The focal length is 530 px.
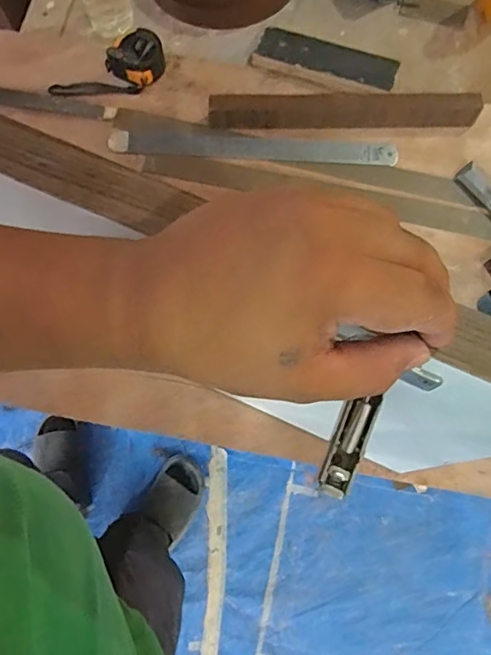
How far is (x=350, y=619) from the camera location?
1.187m

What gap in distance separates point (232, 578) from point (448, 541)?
1.640ft

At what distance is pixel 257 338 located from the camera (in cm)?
18.9

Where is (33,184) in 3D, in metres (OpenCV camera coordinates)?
(-0.104, -0.071, 0.259)

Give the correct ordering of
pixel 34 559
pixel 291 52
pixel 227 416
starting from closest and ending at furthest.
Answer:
1. pixel 34 559
2. pixel 227 416
3. pixel 291 52

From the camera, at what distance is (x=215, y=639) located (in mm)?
1166

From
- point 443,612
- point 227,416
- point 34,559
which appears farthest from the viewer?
point 443,612

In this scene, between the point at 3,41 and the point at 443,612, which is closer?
the point at 3,41

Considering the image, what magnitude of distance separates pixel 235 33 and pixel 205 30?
39mm

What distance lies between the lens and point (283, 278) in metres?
0.182

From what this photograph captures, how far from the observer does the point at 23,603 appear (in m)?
0.248

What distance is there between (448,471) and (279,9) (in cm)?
58.8

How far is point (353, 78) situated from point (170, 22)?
25.4cm

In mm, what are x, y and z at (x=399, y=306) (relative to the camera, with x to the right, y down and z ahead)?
(55, -8, 187)

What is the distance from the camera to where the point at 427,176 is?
2.000 feet

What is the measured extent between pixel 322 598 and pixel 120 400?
2.926 ft

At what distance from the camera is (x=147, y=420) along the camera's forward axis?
548 millimetres

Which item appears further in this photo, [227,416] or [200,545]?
[200,545]

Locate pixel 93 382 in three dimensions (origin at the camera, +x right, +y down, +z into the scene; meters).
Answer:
(-0.157, 0.056, 0.549)

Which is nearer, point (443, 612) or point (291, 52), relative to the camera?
point (291, 52)

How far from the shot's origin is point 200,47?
67.0cm

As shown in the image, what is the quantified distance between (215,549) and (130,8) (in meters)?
1.070

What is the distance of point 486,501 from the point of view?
1246 millimetres
